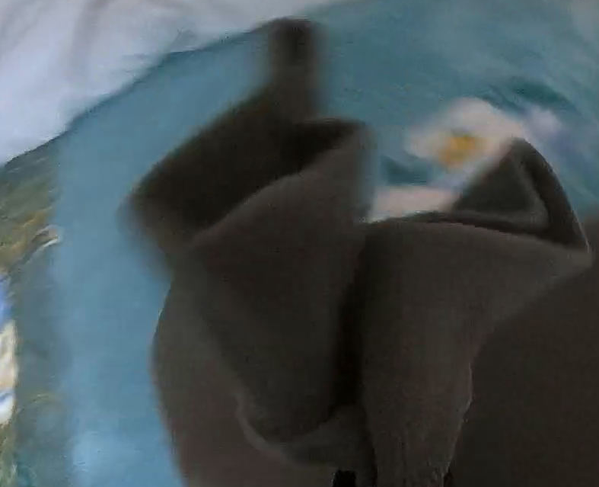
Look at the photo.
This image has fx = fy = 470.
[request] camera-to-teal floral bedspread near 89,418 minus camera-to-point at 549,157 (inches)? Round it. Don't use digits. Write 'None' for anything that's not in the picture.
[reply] four inches
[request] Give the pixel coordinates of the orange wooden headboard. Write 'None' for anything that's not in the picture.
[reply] None
